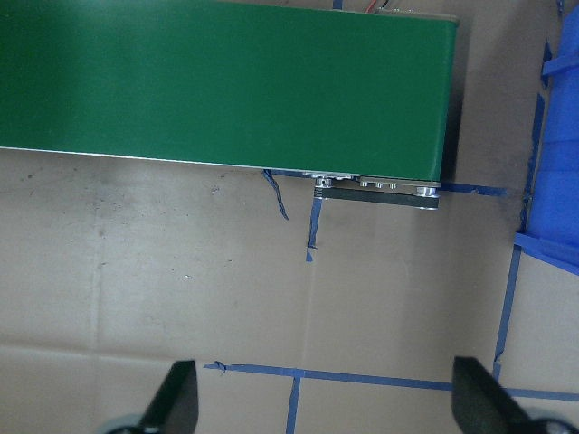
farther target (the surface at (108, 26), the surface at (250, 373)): surface at (250, 373)
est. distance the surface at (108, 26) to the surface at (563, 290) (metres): 0.571
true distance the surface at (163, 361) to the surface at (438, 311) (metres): 0.335
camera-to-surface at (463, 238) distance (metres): 0.488
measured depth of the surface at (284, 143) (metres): 0.406
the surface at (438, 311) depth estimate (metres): 0.499
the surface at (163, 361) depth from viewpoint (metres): 0.508
